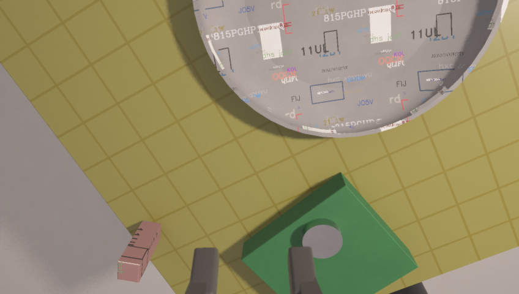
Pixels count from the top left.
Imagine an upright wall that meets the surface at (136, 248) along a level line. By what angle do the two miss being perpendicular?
about 90°

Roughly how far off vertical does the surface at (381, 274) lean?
about 90°

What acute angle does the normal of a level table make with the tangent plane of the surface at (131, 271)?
about 90°

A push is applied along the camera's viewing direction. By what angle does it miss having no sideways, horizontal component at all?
about 21°

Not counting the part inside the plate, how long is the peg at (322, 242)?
about 11 mm

